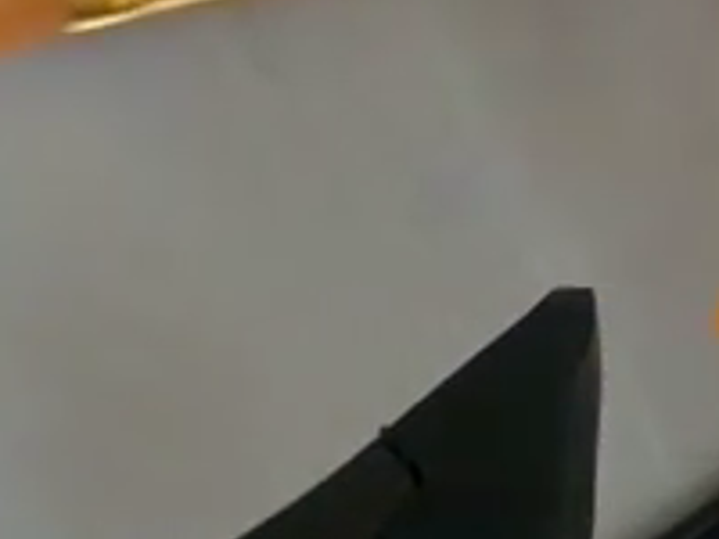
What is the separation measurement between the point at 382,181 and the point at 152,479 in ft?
0.171

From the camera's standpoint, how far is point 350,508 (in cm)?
7.0

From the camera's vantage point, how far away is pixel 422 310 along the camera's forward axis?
0.513 feet

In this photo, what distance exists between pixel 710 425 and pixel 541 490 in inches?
3.57

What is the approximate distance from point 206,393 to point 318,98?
0.043 meters

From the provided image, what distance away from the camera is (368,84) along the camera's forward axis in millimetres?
147

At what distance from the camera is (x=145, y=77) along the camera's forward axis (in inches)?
5.90

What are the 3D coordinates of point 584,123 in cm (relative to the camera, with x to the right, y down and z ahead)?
(2.8, -1.8, 14.5)

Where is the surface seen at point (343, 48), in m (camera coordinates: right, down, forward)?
(-0.002, -0.027, 0.145)

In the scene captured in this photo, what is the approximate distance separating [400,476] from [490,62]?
81mm

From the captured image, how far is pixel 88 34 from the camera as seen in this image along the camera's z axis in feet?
0.487

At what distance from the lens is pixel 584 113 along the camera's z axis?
0.144 m

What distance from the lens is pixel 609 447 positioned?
0.160 m

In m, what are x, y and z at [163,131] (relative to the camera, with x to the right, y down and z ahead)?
(-0.023, -0.017, 0.152)

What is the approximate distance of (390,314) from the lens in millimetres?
157

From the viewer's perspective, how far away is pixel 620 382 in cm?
15.7
